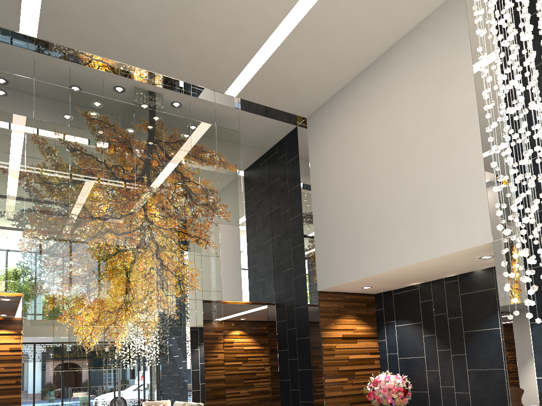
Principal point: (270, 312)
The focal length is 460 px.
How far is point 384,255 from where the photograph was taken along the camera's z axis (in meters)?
6.45

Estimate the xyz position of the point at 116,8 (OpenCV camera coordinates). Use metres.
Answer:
(-1.87, -3.68, 5.52)

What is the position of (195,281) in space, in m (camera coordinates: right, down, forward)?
(-1.18, -0.48, 7.09)

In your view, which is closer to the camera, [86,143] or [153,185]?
[86,143]

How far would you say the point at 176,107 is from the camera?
7625 millimetres

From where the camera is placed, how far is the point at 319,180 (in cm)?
777

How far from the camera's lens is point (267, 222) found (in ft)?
29.7

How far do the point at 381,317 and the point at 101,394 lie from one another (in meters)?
4.90

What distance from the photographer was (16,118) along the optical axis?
607 centimetres

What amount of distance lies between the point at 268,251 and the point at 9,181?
4565mm

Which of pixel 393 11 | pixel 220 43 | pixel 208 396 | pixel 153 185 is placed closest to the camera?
pixel 393 11

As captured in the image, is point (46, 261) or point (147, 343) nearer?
point (46, 261)

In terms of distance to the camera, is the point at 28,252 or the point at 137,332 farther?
the point at 137,332

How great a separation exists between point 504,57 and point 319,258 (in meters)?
3.74

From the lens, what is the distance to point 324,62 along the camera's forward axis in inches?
263

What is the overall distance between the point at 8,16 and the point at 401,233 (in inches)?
221

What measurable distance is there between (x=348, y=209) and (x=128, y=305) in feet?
11.9

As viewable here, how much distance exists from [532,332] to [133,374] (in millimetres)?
5617

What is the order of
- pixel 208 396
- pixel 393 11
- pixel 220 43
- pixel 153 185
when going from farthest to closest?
pixel 208 396 > pixel 153 185 > pixel 220 43 > pixel 393 11

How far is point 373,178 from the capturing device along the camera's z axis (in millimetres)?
6657

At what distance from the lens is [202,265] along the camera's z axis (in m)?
7.20

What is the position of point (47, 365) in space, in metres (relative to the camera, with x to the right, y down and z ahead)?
(-3.28, 0.77, 6.71)

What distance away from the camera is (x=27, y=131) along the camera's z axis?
612cm
